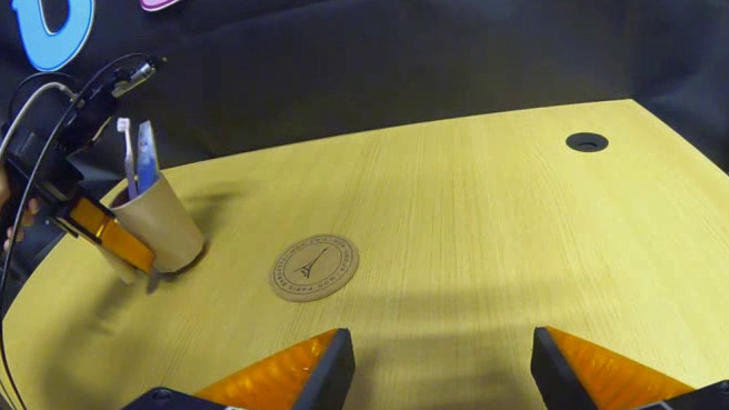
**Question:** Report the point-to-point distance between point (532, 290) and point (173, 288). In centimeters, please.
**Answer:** 37.5

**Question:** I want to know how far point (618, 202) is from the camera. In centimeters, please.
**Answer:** 27.6

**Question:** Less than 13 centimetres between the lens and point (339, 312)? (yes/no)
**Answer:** No.

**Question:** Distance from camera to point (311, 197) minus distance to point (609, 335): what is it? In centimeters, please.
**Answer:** 28.4

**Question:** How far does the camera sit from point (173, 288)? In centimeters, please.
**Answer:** 36.8

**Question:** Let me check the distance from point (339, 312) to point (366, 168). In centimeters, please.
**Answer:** 26.3

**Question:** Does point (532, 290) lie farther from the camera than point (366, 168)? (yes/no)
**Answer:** No.

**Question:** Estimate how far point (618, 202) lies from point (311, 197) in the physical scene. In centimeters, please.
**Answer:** 36.0

